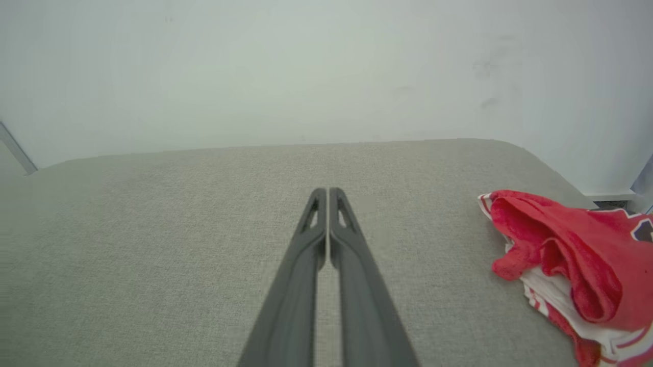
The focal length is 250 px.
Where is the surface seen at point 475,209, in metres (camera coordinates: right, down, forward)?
(0.189, 0.036, 0.311)

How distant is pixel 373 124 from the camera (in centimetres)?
64.8

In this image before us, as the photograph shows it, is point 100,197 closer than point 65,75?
Yes

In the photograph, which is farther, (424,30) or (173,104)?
(173,104)

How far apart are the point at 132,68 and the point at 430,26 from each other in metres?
0.723

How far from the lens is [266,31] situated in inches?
21.74

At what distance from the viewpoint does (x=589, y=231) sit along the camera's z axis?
0.220 metres

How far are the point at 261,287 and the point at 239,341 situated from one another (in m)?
0.048

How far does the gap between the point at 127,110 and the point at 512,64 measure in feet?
3.244

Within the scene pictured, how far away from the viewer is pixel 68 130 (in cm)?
73.9

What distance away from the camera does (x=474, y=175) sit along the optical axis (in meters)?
0.373

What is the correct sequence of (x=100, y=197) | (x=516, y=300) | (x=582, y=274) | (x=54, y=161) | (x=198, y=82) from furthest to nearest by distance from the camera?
(x=54, y=161) > (x=198, y=82) > (x=100, y=197) > (x=516, y=300) > (x=582, y=274)

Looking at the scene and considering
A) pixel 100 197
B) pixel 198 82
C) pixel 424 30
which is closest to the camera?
pixel 100 197

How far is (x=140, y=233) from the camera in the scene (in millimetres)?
314

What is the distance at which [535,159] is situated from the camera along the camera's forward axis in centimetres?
42.6

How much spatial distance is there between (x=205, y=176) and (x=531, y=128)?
2.512 ft

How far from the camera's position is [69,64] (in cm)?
62.5

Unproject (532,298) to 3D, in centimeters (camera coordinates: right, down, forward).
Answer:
(18.4, 10.5, 21.3)

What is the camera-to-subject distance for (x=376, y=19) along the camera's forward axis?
0.524 m

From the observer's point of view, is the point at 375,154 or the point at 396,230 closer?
the point at 396,230

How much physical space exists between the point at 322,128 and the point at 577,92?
619 mm

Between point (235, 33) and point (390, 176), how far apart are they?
482mm

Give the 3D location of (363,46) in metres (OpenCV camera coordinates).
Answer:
(0.085, -0.302, 0.555)
